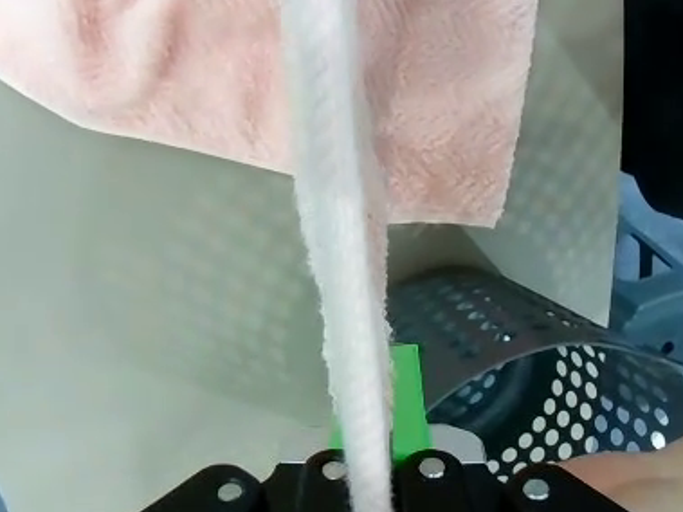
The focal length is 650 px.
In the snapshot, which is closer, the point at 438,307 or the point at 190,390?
the point at 438,307

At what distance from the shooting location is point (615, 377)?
474mm

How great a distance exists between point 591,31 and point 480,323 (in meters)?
0.281

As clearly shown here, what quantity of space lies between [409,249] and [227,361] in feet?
0.573

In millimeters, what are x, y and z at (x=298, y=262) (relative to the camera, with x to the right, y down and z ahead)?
(-34, 5, 510)

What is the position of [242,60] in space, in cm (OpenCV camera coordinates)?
(-7.1, -13.8, 44.5)

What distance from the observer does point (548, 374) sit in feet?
1.873

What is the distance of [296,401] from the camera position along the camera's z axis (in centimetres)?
55.4

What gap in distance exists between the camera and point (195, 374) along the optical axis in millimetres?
525

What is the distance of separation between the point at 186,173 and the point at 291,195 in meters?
0.080

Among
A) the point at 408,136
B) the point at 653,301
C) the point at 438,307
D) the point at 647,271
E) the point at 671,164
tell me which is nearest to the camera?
the point at 438,307

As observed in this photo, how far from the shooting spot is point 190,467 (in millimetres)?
556

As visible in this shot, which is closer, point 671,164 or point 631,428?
point 631,428

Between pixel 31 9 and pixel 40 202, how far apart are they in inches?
5.58

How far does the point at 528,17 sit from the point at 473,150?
4.66 inches

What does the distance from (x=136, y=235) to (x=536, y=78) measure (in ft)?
1.118

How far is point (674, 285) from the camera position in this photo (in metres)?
1.250

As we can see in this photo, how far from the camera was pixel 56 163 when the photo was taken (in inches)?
17.48

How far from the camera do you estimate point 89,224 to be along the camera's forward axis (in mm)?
465

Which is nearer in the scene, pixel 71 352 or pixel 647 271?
pixel 71 352

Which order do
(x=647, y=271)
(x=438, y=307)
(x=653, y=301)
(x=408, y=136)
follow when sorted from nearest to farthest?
(x=438, y=307) < (x=408, y=136) < (x=653, y=301) < (x=647, y=271)

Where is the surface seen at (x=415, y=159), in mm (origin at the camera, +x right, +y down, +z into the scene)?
(58, -75, 503)

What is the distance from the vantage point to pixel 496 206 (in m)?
0.533
